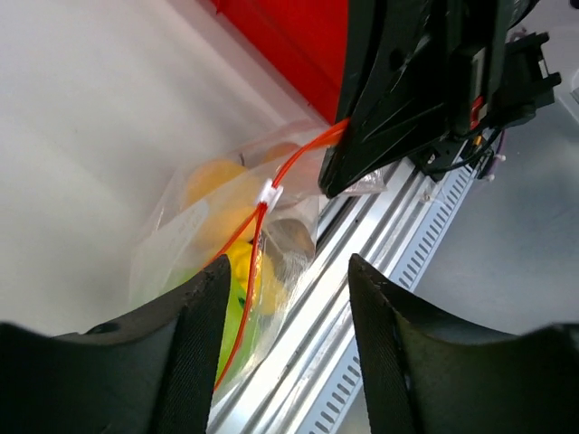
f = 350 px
(1) From the camera, how far is the spot at (513,75)?
[A] 0.192 meters
[B] 0.382 meters
[C] 0.049 meters
[D] 0.097 meters
Solution: [B]
(2) I'm trying to figure out if the spot at (129,70) or the spot at (485,172) is closer to the camera. Which?
[A] the spot at (485,172)
[B] the spot at (129,70)
Solution: [B]
(3) Which is farther from the spot the photo was taken from, the spot at (213,410) or the spot at (491,51)?
[A] the spot at (213,410)
[B] the spot at (491,51)
Solution: [A]
(4) Depth-wise, how much farther is the spot at (251,105) than the spot at (171,398)?
[A] 0.197 meters
[B] 0.318 meters
Solution: [B]
(5) Measure how far the spot at (251,105) and the spot at (129,70) are from each other.
[A] 0.127 meters
[B] 0.515 meters
[C] 0.203 meters
[D] 0.323 meters
Solution: [A]
